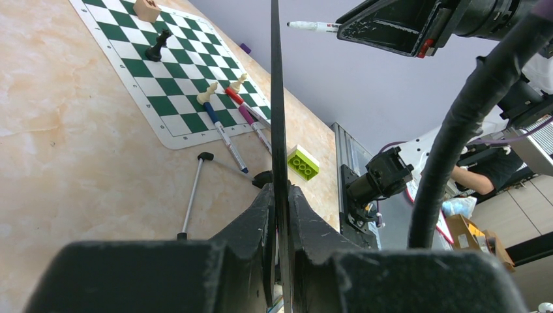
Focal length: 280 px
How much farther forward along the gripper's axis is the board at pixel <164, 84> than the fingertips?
About 11.7 in
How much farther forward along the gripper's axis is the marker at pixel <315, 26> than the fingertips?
About 8.1 in
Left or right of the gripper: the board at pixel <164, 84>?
Left
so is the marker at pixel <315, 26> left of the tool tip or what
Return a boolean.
False
